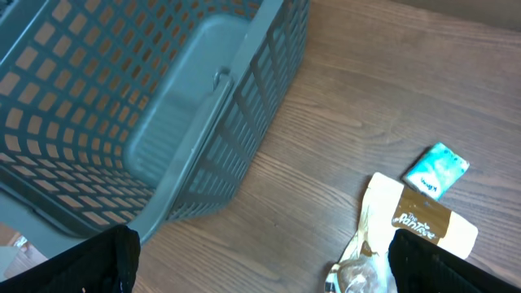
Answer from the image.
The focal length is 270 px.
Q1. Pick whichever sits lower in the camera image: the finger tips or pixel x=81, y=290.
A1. Pixel x=81, y=290

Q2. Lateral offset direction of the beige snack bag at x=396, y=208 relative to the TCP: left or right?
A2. Right

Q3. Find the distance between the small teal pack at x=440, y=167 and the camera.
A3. 37.7 cm

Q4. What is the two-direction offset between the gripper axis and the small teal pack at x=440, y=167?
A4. Right 25.8 cm, down 12.0 cm

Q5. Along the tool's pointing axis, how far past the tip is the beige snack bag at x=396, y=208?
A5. 21.5 cm

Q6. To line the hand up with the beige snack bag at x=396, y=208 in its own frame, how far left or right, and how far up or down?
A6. Right 18.5 cm, down 16.1 cm

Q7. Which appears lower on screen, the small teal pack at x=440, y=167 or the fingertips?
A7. The fingertips

